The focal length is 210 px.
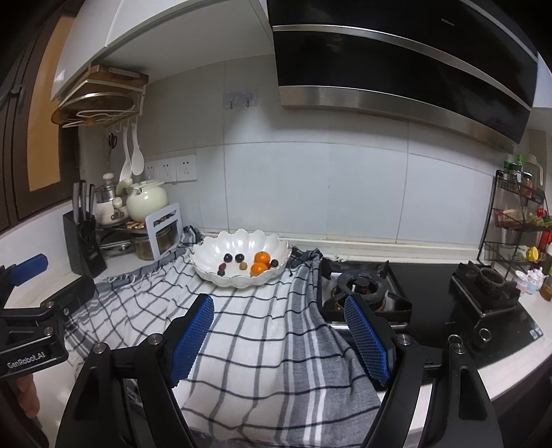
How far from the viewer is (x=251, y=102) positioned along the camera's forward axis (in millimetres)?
562

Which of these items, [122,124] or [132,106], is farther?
[122,124]

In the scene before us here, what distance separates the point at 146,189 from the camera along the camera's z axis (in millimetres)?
583

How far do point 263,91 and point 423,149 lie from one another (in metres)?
0.539

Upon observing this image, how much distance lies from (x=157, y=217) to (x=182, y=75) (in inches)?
20.59

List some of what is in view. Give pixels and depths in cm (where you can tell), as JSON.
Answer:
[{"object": "spice rack", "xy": [518, 220]}, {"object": "gas hob", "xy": [366, 286], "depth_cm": 44.0}, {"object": "range hood", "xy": [397, 68]}, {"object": "bowl", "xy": [238, 241], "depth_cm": 69.3}]

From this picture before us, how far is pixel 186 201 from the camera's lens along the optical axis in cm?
72.8

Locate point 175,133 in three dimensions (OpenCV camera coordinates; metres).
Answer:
(-0.370, -0.369, 0.631)

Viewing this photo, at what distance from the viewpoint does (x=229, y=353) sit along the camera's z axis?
0.338m

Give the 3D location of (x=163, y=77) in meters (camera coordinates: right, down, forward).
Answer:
(-0.430, -0.591, 0.530)

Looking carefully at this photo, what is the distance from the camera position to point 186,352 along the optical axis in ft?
0.250

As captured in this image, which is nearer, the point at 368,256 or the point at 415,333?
the point at 415,333

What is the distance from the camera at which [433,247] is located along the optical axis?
2.051 feet

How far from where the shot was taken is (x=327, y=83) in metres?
0.411

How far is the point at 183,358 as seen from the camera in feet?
0.240

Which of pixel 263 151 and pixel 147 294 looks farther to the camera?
pixel 263 151

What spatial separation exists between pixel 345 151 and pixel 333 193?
0.137m

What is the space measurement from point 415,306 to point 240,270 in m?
0.482
